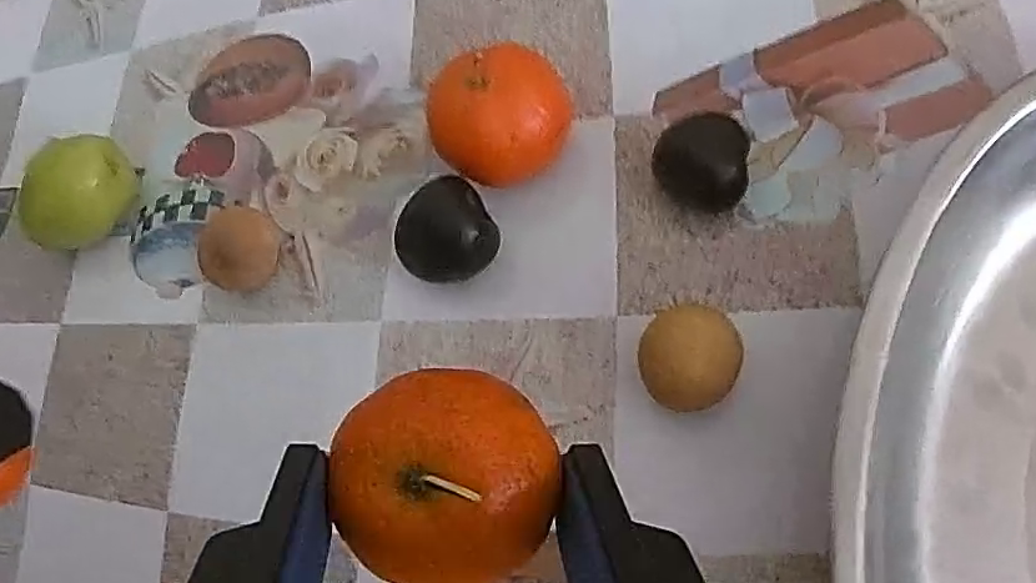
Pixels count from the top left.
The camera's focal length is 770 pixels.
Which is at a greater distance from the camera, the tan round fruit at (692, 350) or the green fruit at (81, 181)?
The green fruit.
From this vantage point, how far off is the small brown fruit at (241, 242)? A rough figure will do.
~22 cm.
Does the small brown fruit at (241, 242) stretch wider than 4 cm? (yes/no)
No.
